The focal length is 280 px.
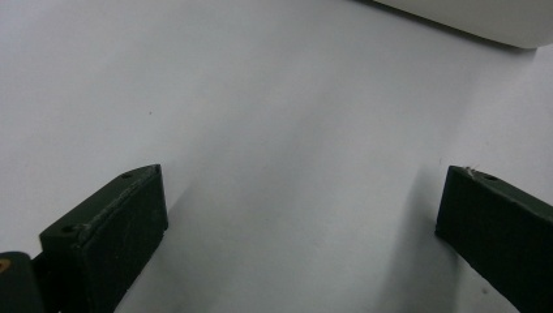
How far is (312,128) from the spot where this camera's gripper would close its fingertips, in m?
0.02

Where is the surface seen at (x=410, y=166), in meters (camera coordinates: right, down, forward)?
(0.054, 0.004, 0.115)

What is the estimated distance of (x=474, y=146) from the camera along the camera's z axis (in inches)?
4.69

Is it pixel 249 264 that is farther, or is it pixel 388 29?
pixel 388 29

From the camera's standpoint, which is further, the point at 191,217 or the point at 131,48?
the point at 131,48

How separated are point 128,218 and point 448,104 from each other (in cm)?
13.4

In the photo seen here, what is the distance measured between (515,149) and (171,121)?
0.15 meters

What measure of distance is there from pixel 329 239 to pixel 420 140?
0.06m

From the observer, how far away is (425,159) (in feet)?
0.38

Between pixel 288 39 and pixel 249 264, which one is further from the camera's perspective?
pixel 288 39

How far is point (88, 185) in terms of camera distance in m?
0.10

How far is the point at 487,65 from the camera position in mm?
138

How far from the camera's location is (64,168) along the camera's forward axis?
113mm

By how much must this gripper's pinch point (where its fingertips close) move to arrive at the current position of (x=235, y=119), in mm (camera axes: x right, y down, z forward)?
(-27, -24, 9)

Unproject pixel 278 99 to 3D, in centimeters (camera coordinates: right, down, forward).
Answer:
(0.1, -2.5, 12.7)

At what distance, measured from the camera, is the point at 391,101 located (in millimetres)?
128

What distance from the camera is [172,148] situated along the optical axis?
4.58 inches

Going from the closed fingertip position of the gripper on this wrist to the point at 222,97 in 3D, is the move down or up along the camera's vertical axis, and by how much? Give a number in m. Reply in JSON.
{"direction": "up", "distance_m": 0.034}

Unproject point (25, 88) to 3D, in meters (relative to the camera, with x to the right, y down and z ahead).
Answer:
(-0.116, -0.032, 0.129)

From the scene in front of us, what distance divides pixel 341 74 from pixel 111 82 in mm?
107

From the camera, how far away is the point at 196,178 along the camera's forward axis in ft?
0.36

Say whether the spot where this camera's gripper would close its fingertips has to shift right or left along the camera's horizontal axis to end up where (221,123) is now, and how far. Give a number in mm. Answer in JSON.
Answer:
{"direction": "left", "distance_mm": 34}

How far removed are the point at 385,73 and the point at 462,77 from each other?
0.04 metres

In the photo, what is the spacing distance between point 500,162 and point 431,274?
0.179 ft

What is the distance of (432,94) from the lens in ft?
0.43
